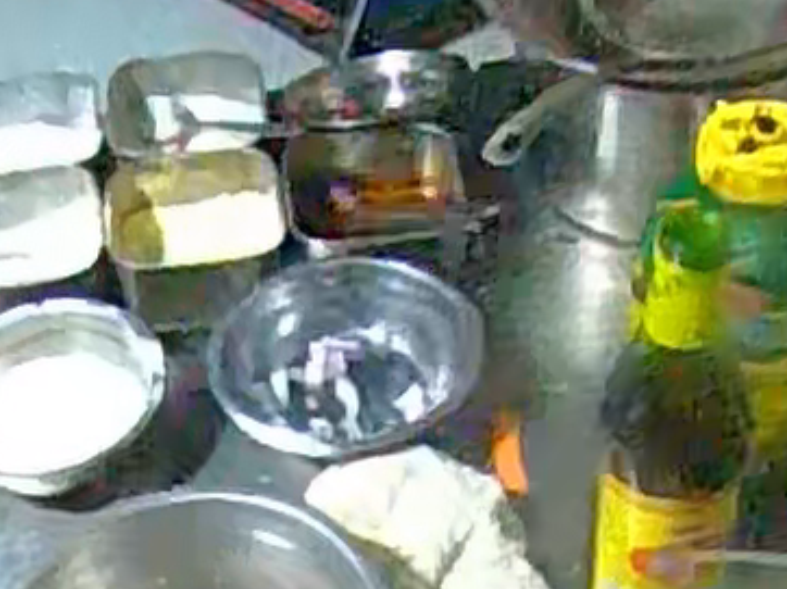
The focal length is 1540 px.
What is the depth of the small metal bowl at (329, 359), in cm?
83.8
